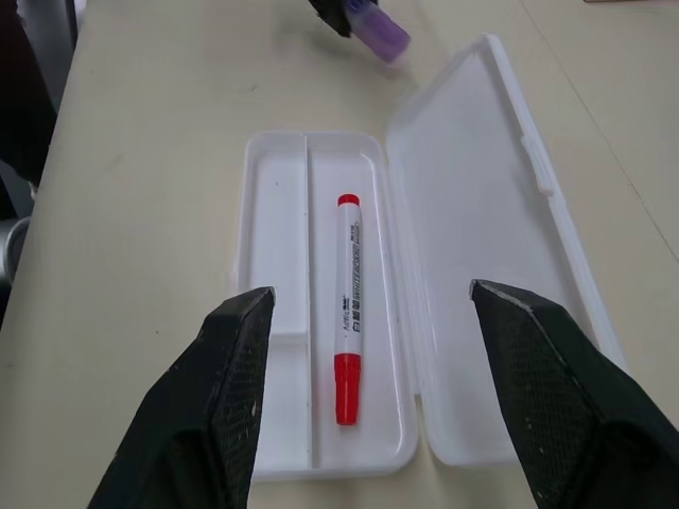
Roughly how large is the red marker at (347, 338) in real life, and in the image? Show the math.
Actual size ≈ 12.9 cm
Edges: (346, 424), (351, 194)
Size in pixels = √((351 − 346)² + (424 − 194)²) = 230 px
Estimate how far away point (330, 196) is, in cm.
26.4
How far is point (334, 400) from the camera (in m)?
0.21
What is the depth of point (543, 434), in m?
0.07
